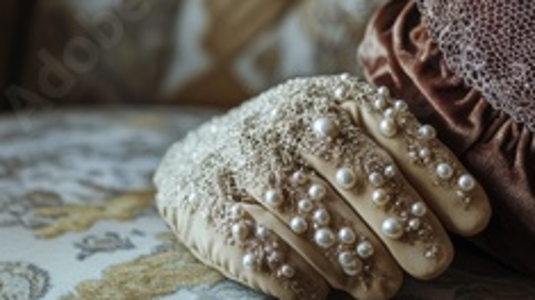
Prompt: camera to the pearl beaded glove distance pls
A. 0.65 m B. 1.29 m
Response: B

